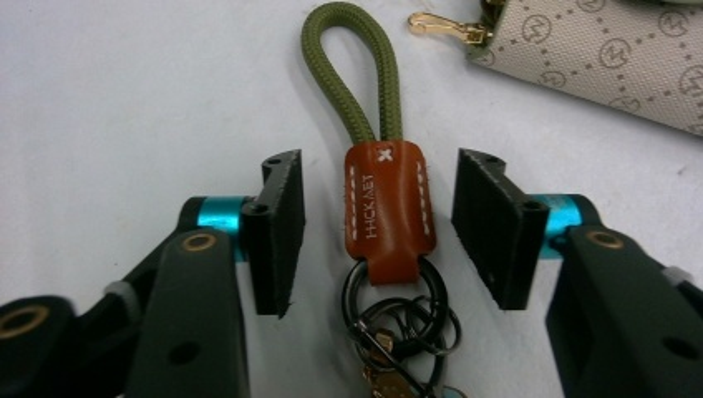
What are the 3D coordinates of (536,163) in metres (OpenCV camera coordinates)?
(0.060, -0.011, 0.116)

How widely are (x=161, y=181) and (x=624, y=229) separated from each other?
142mm

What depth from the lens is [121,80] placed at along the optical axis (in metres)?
0.126

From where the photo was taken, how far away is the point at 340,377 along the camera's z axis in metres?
0.091

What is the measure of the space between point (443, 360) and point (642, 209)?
79 mm

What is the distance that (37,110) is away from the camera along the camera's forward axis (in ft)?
0.394

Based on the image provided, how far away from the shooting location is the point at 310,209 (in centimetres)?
10.8

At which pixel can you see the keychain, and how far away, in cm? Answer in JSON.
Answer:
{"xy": [390, 213], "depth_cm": 9.5}

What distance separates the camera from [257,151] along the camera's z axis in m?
0.116

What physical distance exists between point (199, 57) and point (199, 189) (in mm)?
53

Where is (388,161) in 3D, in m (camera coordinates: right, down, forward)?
(0.010, -0.010, 0.099)

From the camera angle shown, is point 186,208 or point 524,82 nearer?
point 186,208

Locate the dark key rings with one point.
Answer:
(398, 319)

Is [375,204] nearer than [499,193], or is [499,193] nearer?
[499,193]

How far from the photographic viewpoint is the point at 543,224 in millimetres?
68

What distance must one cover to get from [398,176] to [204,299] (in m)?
0.060

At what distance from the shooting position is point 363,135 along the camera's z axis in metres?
0.110

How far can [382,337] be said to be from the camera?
8.9 centimetres

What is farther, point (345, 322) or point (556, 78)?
point (556, 78)
